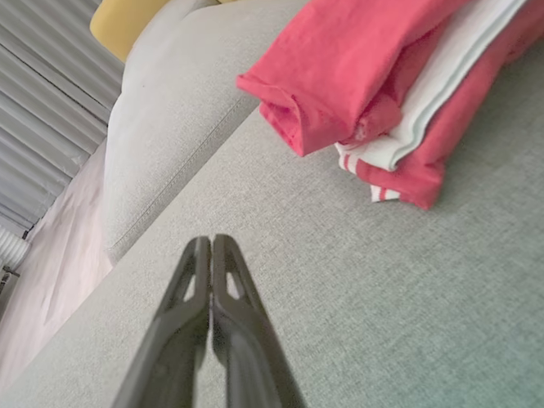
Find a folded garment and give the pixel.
(x=419, y=44)
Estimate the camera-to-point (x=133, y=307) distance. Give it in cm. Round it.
Approx. 31 cm
